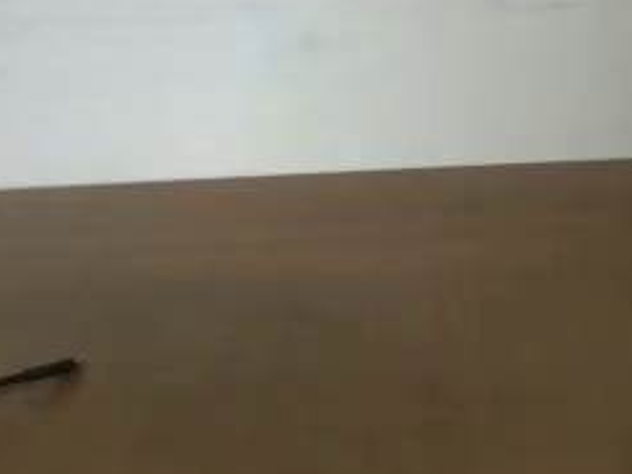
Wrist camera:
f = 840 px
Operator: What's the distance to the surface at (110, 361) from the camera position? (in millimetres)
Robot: 445
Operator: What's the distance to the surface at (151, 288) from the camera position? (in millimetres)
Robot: 508
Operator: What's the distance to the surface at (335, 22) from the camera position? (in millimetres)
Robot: 581
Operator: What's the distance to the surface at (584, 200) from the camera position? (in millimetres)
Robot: 546
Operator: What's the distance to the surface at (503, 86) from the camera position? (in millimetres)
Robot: 585
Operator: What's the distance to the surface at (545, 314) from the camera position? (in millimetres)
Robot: 433
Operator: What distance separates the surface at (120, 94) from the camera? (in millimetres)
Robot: 628
